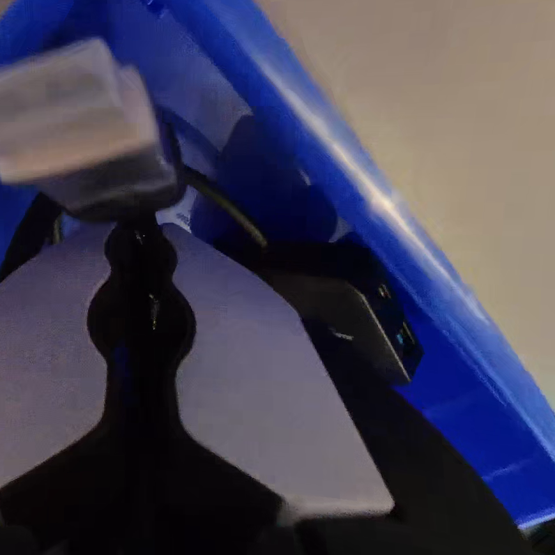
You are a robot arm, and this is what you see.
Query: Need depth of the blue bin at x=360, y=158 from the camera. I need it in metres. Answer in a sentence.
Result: From the viewpoint of this photo, the blue bin at x=360, y=158 is 0.080 metres away.
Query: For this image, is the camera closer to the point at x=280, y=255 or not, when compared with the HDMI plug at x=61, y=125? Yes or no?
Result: no
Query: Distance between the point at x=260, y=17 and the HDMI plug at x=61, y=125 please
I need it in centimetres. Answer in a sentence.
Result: The actual distance between the point at x=260, y=17 and the HDMI plug at x=61, y=125 is close to 3.1 centimetres.
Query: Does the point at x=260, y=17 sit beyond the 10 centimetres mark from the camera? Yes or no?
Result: no
